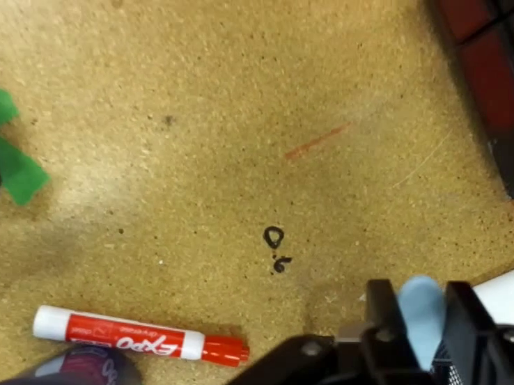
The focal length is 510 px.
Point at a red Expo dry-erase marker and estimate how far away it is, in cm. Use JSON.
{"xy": [138, 336], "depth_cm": 28.8}
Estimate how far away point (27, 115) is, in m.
0.280
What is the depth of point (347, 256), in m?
0.330
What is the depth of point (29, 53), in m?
0.278
